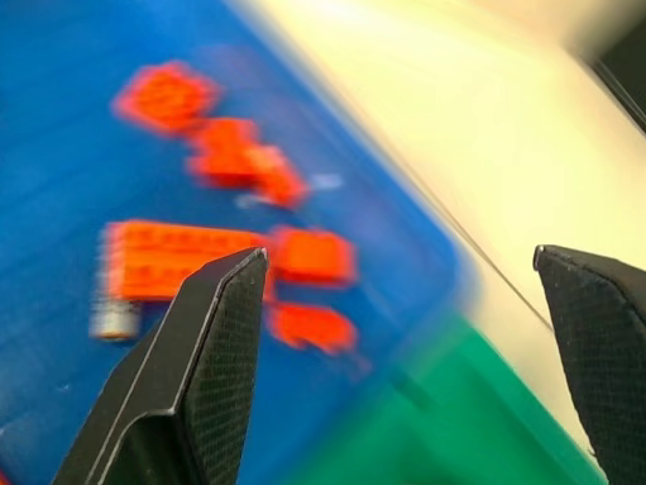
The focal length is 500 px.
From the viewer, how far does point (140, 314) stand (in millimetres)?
197

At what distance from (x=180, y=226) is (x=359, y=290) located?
3.24 inches

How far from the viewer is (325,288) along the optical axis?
0.705ft

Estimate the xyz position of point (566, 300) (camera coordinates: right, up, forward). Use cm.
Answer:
(4.5, -1.1, 9.2)

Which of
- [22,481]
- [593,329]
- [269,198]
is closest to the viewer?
[593,329]

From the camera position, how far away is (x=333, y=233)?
8.89 inches

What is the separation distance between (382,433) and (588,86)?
0.310 meters

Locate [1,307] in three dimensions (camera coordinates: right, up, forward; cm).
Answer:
(-12.1, -2.4, 18.7)

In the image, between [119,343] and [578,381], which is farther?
[119,343]

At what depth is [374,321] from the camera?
0.213m

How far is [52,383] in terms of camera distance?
0.182 m

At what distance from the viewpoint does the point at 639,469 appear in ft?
0.230

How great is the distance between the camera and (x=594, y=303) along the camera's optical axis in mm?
81

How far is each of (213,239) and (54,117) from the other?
95 mm

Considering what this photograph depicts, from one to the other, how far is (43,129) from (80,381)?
0.370 ft

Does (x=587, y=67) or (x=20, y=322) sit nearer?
(x=20, y=322)

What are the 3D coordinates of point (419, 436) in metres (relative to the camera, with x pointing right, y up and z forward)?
(0.038, -0.077, 0.199)

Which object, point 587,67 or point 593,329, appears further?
point 587,67

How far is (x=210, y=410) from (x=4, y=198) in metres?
0.182

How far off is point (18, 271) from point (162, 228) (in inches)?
2.22

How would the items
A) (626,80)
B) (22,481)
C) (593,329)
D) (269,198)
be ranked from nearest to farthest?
(593,329)
(22,481)
(269,198)
(626,80)

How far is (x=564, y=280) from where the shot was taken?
9.2 centimetres

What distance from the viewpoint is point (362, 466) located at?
189 millimetres
